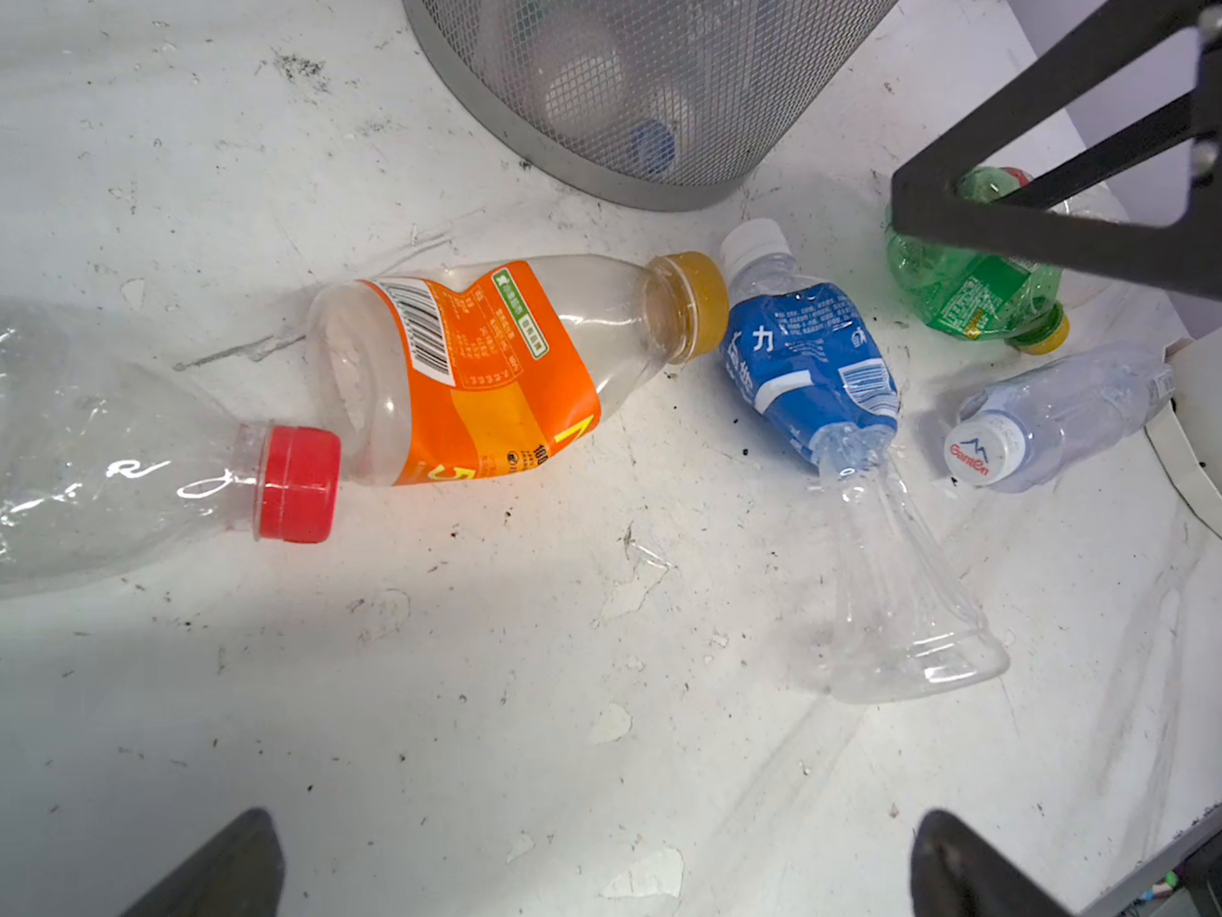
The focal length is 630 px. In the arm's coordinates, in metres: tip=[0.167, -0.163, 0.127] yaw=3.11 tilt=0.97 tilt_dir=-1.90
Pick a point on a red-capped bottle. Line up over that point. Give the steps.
Red-capped bottle: at (46, 445)
Spot straight below the gripper: (448, 832)
Offset right in the image ~ -0.111 m
Offset up in the image ~ 0.080 m
Image right, in the arm's axes = (cos(yaw), sin(yaw)) = (cos(3.11), sin(3.11)) = (-1.000, 0.032)
Image up, in the arm's axes = (-sin(yaw), cos(yaw)) = (-0.032, -1.000)
Move = offset right * image right + offset up * image up = -0.111 * (-1.000, 0.032) + 0.080 * (-0.032, -1.000) = (0.108, -0.084) m
Goal = tip + move = (0.167, -0.163) + (0.108, -0.084) = (0.275, -0.247) m
Distance to move = sqrt(0.108**2 + (-0.084)**2) = 0.137 m
Lined up before moving (within 0.02 m)? 0.137 >= 0.02, so no
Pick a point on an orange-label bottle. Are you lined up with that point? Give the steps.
Orange-label bottle: at (490, 369)
Spot straight below the gripper: (448, 832)
Offset right in the image ~ -0.003 m
Offset up in the image ~ 0.138 m
Image right, in the arm's axes = (cos(yaw), sin(yaw)) = (cos(3.11), sin(3.11)) = (-1.000, 0.032)
Image up, in the arm's axes = (-sin(yaw), cos(yaw)) = (-0.032, -1.000)
Move = offset right * image right + offset up * image up = -0.003 * (-1.000, 0.032) + 0.138 * (-0.032, -1.000) = (-0.001, -0.138) m
Goal = tip + move = (0.167, -0.163) + (-0.001, -0.138) = (0.166, -0.301) m
Distance to move = sqrt((-0.001)**2 + (-0.138)**2) = 0.138 m
Lined up (within 0.02 m)? 0.138 >= 0.02, so no
